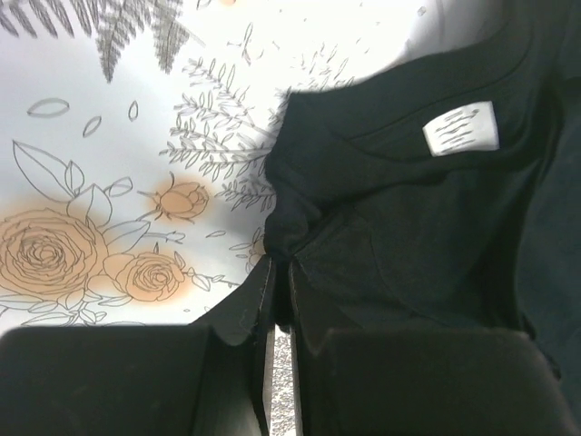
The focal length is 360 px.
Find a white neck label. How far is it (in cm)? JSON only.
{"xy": [465, 129], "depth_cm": 16.6}
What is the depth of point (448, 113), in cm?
16.1
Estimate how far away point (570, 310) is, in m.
0.301
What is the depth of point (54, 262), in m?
0.141
